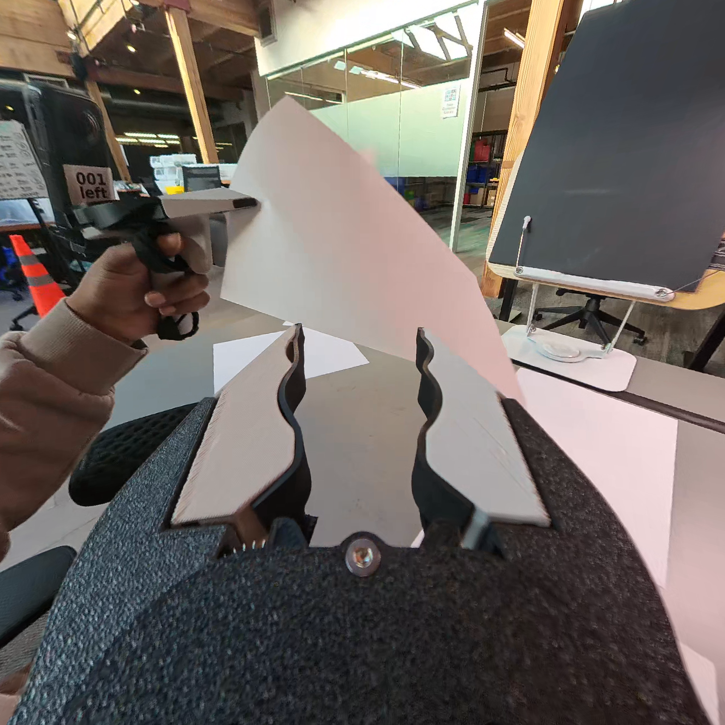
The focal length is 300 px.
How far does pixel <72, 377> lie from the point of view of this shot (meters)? 0.276 m
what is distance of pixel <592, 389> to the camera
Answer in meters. 0.504 m
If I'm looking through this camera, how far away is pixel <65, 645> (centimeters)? 4.5 cm
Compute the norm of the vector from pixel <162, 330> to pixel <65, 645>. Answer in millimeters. 307 mm
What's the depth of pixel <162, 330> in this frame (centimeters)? 30.1 cm
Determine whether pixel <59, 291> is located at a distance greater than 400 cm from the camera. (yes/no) No
